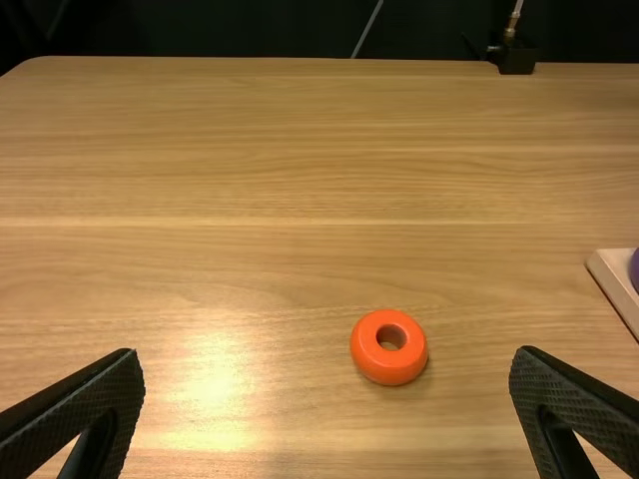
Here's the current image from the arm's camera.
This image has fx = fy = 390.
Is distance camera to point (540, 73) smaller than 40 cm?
nope
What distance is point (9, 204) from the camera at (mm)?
roughly 321 mm
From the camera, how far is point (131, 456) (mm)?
roughly 187 mm
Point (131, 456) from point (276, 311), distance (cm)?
roughly 11 cm
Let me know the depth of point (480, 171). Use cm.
roughly 37 cm
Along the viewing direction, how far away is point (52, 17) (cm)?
roughly 56 cm
